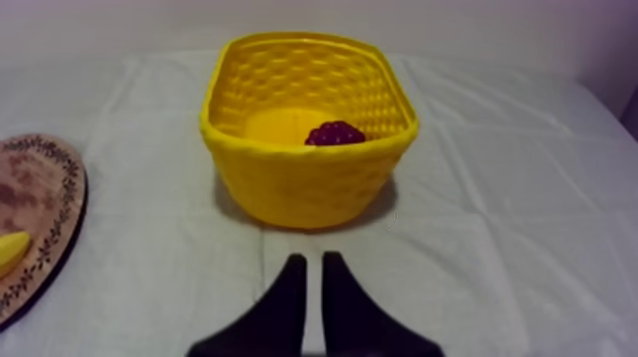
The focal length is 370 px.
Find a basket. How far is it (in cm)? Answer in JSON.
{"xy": [284, 180], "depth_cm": 27.8}
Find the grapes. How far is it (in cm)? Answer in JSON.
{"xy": [333, 134], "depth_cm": 36.7}
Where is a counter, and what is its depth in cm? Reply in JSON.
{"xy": [503, 237], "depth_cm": 35.5}
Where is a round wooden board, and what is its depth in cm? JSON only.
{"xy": [39, 204], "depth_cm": 31.1}
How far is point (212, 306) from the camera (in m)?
0.274
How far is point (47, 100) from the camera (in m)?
0.452
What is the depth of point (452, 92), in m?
0.555
